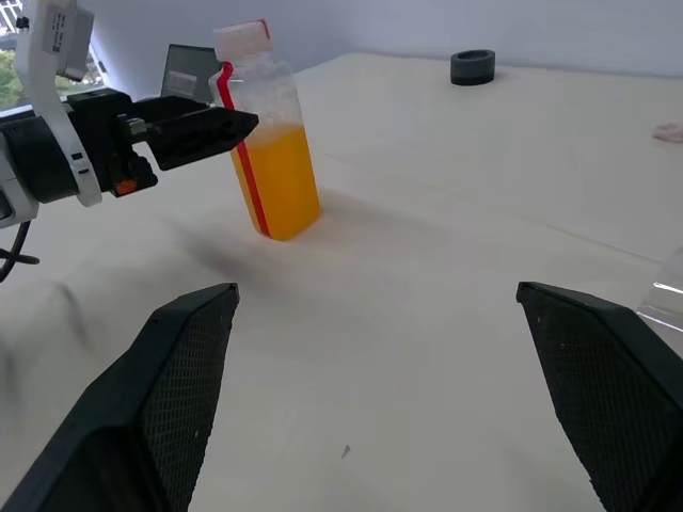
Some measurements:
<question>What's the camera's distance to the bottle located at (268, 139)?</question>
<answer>Close to 30.9 cm.</answer>
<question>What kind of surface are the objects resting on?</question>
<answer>The objects are resting on a broad, white, largely smooth tabletop.</answer>
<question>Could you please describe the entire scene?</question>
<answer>Two dark, textured gripper fingers extend into the foreground above a white table. On the left, a white and black robotic arm reaches towards a clear bottle that has a red stripe and is partly filled with orange liquid. A black ring-shaped object stands near the far edge of the table, and part of a transparent object is visible at the right.</answer>
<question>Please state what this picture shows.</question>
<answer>The picture shows a robotic arm's gripper beside a bottle of orange liquid on a white table, with two dark gripper fingers in the foreground.</answer>
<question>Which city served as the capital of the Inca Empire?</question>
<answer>Cusco</answer>
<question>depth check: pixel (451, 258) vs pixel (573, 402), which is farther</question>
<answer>Pixel (451, 258) is the more distant one.</answer>
